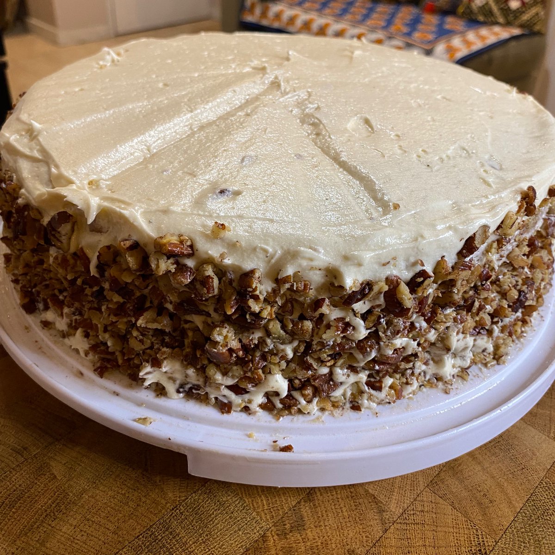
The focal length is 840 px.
How much length does the chopped pecan at <394, 298> have? Report lengths in m.
0.015 metres

How wide does the hand have to open to take the chopped pecan at <394, 298>? Report lengths in m.
0.009 metres

What's the camera's distance to the chopped pecan at <394, 298>? Report lengths in m.
0.289 metres

